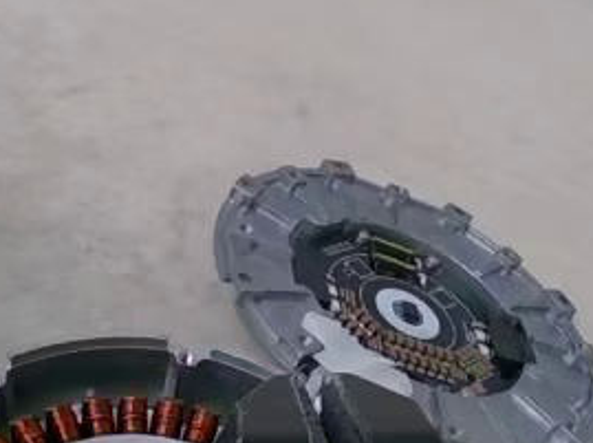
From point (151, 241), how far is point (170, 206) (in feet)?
0.043

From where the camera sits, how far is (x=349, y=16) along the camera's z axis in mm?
292

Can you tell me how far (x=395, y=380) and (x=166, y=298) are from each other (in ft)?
0.197

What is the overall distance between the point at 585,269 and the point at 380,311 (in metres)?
0.071

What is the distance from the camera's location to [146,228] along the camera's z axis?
0.207 meters

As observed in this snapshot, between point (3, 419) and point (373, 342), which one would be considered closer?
point (3, 419)

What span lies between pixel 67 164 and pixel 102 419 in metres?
0.092

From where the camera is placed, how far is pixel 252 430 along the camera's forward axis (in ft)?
0.251

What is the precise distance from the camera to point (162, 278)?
0.196m

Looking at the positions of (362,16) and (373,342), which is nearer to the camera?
(373,342)

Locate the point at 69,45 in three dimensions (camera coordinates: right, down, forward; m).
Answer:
(-0.065, -0.050, 0.251)

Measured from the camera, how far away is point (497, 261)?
0.211m

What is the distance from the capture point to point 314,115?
250mm

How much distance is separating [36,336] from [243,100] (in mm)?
100

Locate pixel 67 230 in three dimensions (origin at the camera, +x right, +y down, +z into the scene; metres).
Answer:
(-0.053, 0.002, 0.201)

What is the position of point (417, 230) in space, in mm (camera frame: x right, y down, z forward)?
(28, 3, 210)

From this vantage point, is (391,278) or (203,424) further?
(391,278)

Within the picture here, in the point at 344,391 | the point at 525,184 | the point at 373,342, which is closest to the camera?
the point at 344,391

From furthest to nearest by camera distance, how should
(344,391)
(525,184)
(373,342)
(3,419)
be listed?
(525,184), (373,342), (3,419), (344,391)

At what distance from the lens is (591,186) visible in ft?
0.827

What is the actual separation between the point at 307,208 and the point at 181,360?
59 millimetres

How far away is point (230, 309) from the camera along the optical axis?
193 mm

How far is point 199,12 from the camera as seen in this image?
0.906ft
